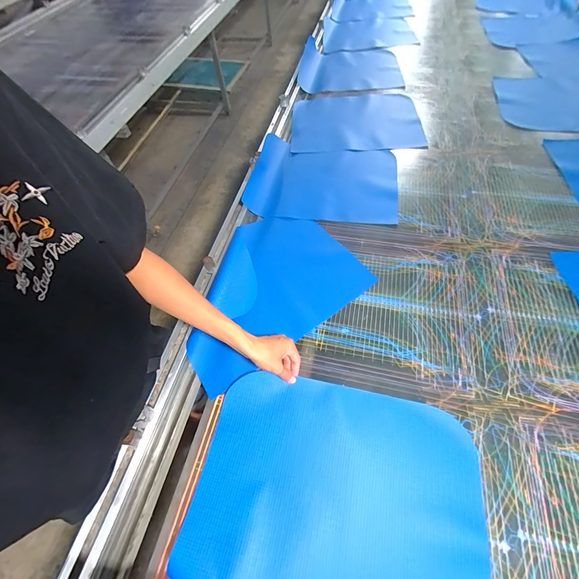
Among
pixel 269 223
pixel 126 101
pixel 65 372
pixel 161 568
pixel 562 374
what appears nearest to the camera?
pixel 65 372

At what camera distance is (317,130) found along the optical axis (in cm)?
104.9

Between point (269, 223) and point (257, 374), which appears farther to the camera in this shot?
point (269, 223)

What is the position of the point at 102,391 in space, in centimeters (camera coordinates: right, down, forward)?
(-23.8, 13.0, 35.9)

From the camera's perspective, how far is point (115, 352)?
36.6cm

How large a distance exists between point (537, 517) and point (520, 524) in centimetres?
3.1

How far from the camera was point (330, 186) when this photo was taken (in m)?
0.93

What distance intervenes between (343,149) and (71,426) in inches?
40.66

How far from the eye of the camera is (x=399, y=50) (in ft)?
5.09

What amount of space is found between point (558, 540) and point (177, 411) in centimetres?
67.4

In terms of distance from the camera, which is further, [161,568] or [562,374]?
[562,374]

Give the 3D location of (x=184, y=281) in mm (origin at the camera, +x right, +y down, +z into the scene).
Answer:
(-168, -12, 450)

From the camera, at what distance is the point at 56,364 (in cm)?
28.7

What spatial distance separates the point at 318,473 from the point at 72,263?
50.1cm

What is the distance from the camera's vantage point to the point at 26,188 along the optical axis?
22.5 cm

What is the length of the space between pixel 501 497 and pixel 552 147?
3.640 ft

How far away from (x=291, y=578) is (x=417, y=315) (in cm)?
52.7

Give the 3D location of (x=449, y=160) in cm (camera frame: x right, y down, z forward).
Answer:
(53.3, -42.9, 93.6)

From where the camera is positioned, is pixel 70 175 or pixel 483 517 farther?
pixel 483 517

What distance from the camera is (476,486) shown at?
478 mm

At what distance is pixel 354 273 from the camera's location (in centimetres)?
73.1

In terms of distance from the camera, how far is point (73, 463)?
0.34 meters

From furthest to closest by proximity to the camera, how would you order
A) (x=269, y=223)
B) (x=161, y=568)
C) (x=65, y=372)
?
(x=269, y=223) → (x=161, y=568) → (x=65, y=372)
